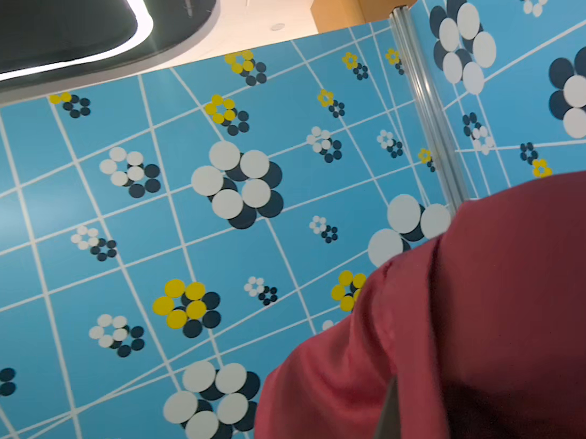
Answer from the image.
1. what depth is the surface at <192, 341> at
I'd say 690 millimetres.
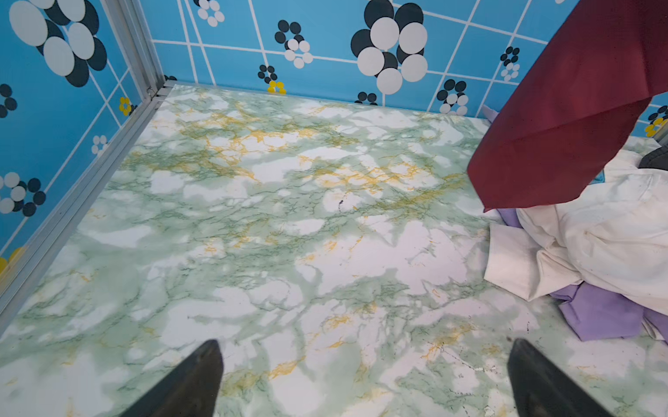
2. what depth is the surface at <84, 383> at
I'd say 296 millimetres.
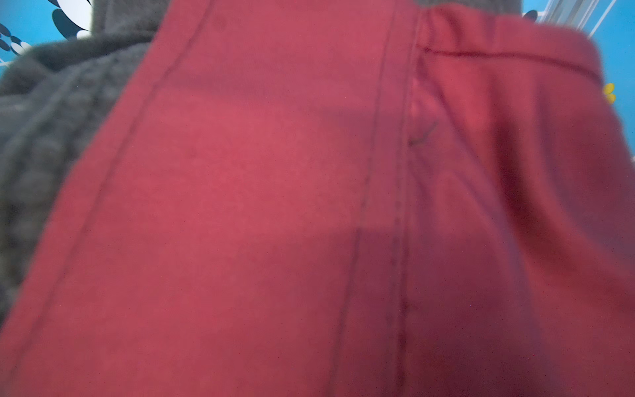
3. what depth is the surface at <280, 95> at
I'd say 63 millimetres.
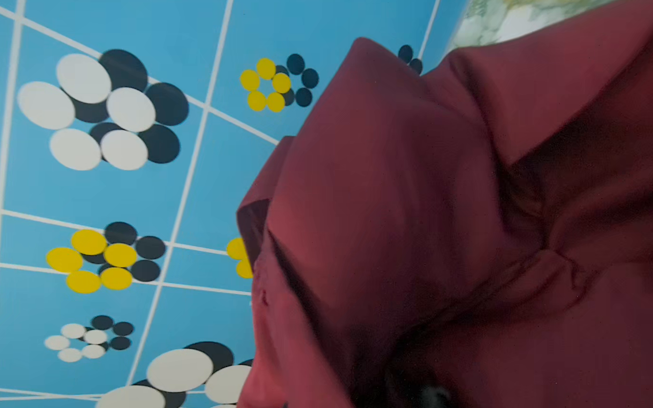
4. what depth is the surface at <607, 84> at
I'd say 79 millimetres.
